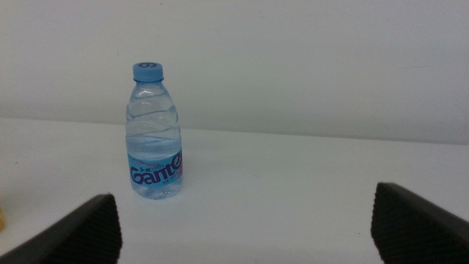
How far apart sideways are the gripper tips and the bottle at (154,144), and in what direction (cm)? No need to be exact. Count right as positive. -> -10
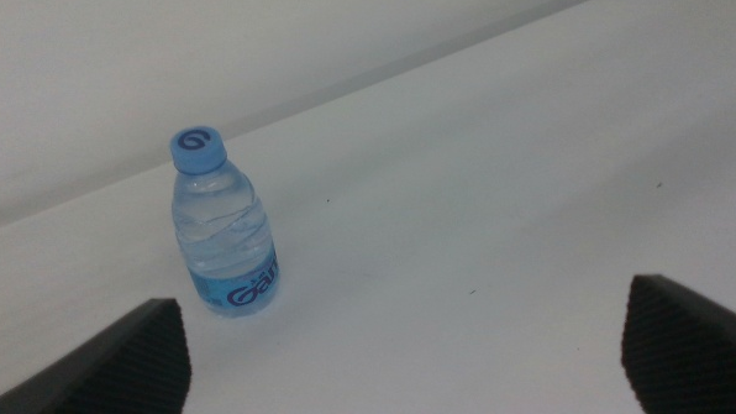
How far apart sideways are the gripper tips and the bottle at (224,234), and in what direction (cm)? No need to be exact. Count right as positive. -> -11
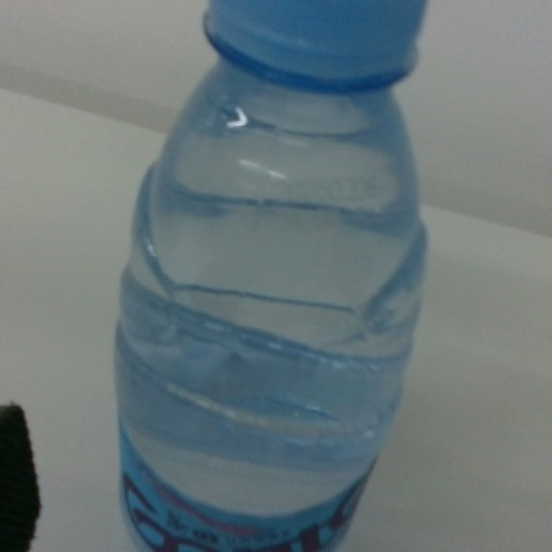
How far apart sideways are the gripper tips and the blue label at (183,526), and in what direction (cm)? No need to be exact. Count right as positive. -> -3
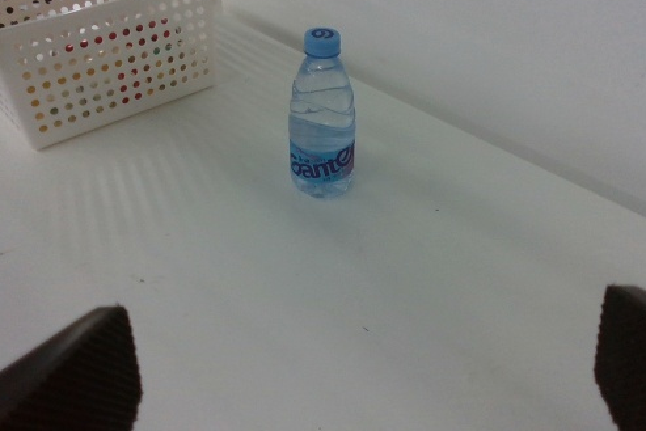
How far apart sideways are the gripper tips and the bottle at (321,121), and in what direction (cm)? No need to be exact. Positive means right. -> -3
